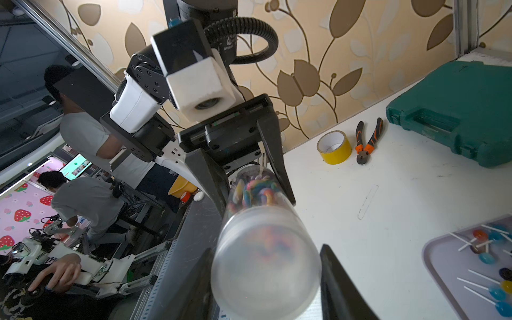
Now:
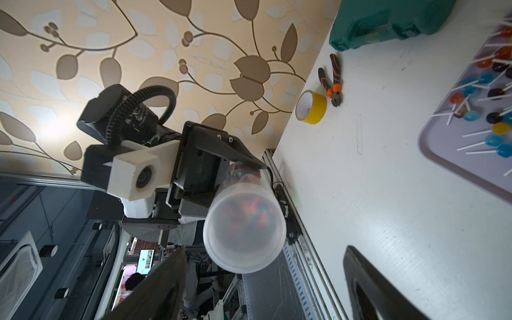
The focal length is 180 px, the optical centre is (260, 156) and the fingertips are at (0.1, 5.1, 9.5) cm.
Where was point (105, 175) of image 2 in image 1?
[181, 62]
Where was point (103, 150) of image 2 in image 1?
[204, 38]
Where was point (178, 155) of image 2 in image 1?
[232, 110]
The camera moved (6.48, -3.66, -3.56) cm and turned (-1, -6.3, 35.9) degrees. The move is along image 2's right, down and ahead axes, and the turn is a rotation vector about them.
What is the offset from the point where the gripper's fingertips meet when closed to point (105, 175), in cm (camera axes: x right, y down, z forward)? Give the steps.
Same point in image 1: (181, 62)
Lens distortion: small
With the camera's turn undone = (181, 62) rotated by (1, 6.3, -35.9) degrees = (164, 119)
Parallax in x = 164 − 105 = 59 px
Pixels from centre = 164 − 260 = -96 px
Depth = (focal length × move right − pixels from centre × move ahead) / parallax = (180 × 6.48 − (-96) × (-3.56)) / 59 = (1166.4 − 341.76) / 59 = 824.64 / 59 = 14.0 cm
Right of the camera = (x − centre x) × depth / focal length = (105 − 260) × 14.0 / 180 = -12.1 cm
Down from the camera = (y − centre y) × depth / focal length = (175 − 156) × 14.0 / 180 = 1.5 cm
From the fingertips = (right, down, depth) − fingertips = (-12.1, 1.5, 14.0) − (0.1, 5.1, 9.5) = (-12.2, -3.6, 4.5) cm
Is that point where the fingertips would close? no
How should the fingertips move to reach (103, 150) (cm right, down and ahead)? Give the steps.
Same point in image 1: (204, 38)
Lens distortion: small
With the camera's turn undone = (204, 38) rotated by (1, 6.3, -35.9) degrees = (167, 87)
Parallax in x = 167 − 103 = 64 px
Pixels from centre = 167 − 260 = -93 px
Depth = (focal length × move right − pixels from centre × move ahead) / parallax = (180 × 6.48 − (-93) × (-3.56)) / 64 = (1166.4 − 331.08) / 64 = 835.32 / 64 = 13.1 cm
Right of the camera = (x − centre x) × depth / focal length = (103 − 260) × 13.1 / 180 = -11.4 cm
Down from the camera = (y − centre y) × depth / focal length = (150 − 156) × 13.1 / 180 = -0.4 cm
From the fingertips = (right, down, depth) − fingertips = (-11.4, -0.4, 13.1) − (0.1, 5.1, 9.5) = (-11.5, -5.5, 3.6) cm
Is that point where the fingertips would close? no
